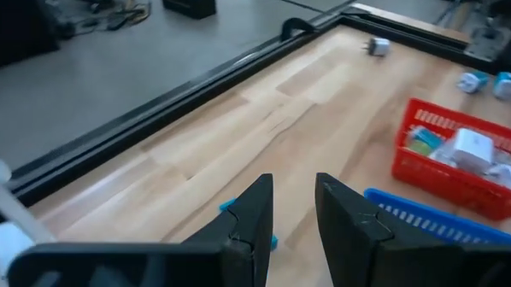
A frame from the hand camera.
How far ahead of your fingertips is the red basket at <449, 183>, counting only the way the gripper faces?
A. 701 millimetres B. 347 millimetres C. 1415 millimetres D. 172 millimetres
D.

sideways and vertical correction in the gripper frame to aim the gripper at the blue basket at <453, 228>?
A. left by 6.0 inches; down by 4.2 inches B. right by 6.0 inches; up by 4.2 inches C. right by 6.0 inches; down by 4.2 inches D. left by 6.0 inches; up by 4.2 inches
C.

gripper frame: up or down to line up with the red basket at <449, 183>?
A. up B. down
B.

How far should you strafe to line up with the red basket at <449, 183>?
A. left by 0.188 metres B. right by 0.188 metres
B.

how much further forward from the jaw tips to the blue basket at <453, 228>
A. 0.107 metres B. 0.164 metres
A.

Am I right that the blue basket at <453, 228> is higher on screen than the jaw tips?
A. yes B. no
B.

